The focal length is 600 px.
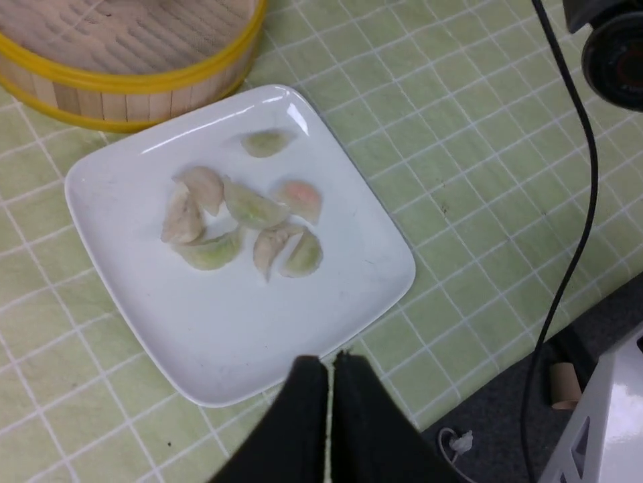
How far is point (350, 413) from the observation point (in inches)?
3.62

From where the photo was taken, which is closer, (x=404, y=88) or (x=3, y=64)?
(x=3, y=64)

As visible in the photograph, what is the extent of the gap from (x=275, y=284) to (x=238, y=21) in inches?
9.86

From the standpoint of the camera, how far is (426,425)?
502 millimetres

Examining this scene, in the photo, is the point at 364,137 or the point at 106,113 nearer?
the point at 106,113

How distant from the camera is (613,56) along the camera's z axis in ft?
1.191

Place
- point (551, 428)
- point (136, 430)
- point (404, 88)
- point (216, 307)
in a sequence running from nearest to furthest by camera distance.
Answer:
point (136, 430), point (216, 307), point (404, 88), point (551, 428)

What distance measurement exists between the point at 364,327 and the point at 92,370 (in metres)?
0.214

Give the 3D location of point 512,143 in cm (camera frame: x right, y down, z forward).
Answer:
(20.0, -10.3, 63.7)

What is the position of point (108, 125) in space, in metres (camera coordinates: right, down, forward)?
(-0.178, -0.097, 0.509)

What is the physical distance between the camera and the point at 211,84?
516 millimetres

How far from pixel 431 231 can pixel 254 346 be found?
0.204 m

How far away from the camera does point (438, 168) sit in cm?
60.0

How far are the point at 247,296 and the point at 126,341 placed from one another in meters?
0.099

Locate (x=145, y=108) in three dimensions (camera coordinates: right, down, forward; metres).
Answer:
(-0.144, -0.109, 0.498)

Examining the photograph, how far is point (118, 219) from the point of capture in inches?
19.11

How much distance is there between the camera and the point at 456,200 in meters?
0.592

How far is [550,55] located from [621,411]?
39.6 cm

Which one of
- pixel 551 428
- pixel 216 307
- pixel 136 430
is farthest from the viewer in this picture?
pixel 551 428

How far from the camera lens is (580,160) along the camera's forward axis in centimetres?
65.4

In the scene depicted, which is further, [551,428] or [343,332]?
[551,428]

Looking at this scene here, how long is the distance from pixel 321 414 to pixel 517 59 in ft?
2.201

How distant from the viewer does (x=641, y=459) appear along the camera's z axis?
53.7 cm
